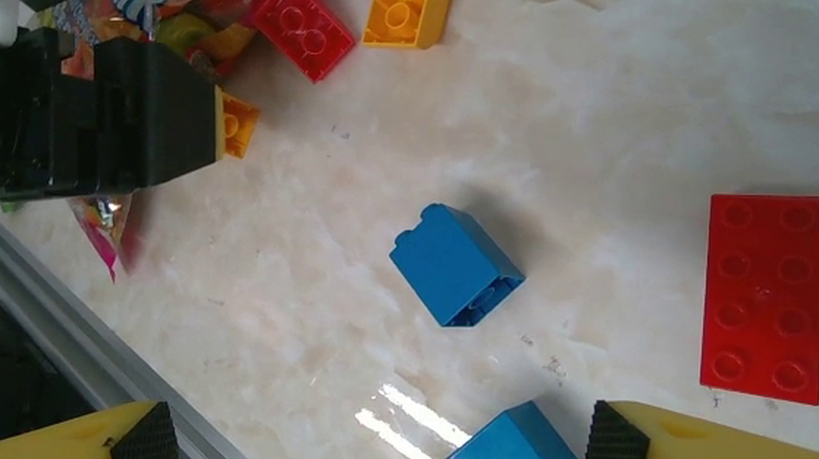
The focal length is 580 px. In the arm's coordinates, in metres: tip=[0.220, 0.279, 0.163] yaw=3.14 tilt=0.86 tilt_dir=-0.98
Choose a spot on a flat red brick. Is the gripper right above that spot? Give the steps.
Flat red brick: at (762, 295)
Going straight down, the gripper lands at: (597, 381)
Gap right in the picture ≈ 0.057 m
Gap up in the picture ≈ 0.028 m
Picture right, in the arm's axes = (cos(yaw), sin(yaw)) = (cos(3.14), sin(3.14)) = (-1.000, 0.002)
Picture up, in the arm's axes = (-sin(yaw), cos(yaw)) = (-0.002, -1.000)
Move = gap right · picture right + gap up · picture up = 0.057 · (-1.000, 0.002) + 0.028 · (-0.002, -1.000) = (-0.057, -0.028) m
Target = tip + move = (0.220, 0.279) + (-0.057, -0.028) = (0.163, 0.251) m
Distance to move = √((-0.057)² + (-0.028)²) = 0.064 m
Lined up (within 0.02 m)? 0.064 ≥ 0.02, so no
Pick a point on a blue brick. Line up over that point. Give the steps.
Blue brick: at (457, 266)
Going straight down, the gripper lands at: (597, 381)
Gap right in the picture ≈ -0.041 m
Gap up in the picture ≈ 0.044 m
Picture right, in the arm's axes = (cos(yaw), sin(yaw)) = (cos(3.14), sin(3.14)) = (-1.000, 0.002)
Picture up, in the arm's axes = (-sin(yaw), cos(yaw)) = (-0.002, -1.000)
Move = gap right · picture right + gap up · picture up = -0.041 · (-1.000, 0.002) + 0.044 · (-0.002, -1.000) = (0.041, -0.044) m
Target = tip + move = (0.220, 0.279) + (0.041, -0.044) = (0.261, 0.235) m
Distance to move = √(0.041² + (-0.044)²) = 0.060 m
Lined up before the move (within 0.02 m)? 0.060 ≥ 0.02, so no
